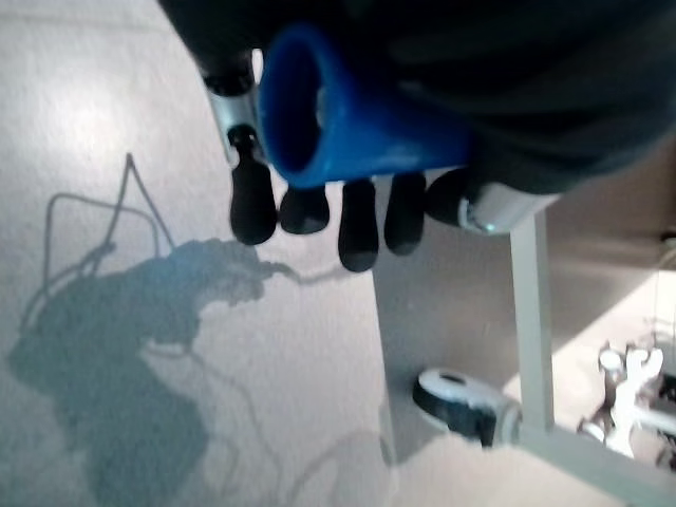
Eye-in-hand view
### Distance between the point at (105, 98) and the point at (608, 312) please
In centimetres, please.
136.4

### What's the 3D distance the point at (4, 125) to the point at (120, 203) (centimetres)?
10.0

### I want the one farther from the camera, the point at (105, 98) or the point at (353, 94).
point at (105, 98)

